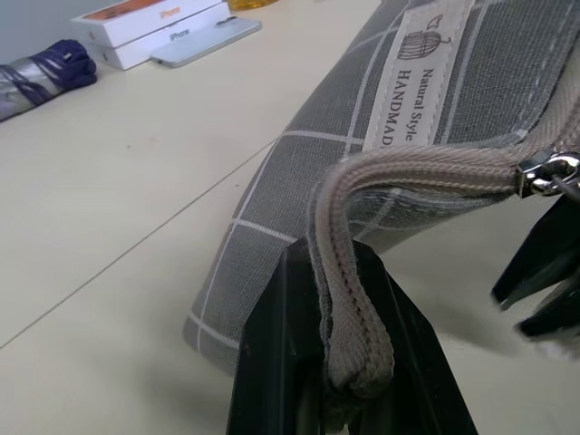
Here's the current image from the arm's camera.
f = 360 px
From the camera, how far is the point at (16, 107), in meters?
0.412 m
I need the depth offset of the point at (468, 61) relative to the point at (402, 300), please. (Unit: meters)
0.025 m
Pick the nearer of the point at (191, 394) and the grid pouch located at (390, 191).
the grid pouch located at (390, 191)
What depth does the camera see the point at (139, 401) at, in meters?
0.128 m
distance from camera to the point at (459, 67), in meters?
0.092 m
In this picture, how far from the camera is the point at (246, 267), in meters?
0.116 m
